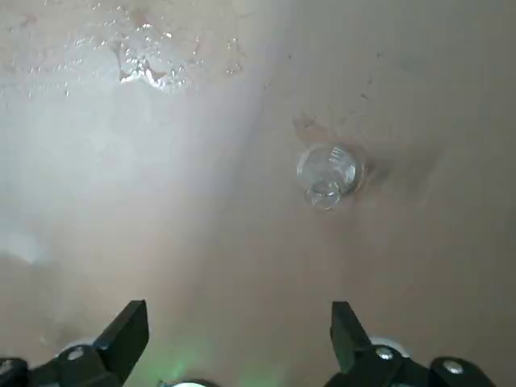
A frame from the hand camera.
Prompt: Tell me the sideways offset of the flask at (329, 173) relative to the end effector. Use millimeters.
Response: right 115

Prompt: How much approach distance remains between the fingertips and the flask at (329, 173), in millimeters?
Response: 333

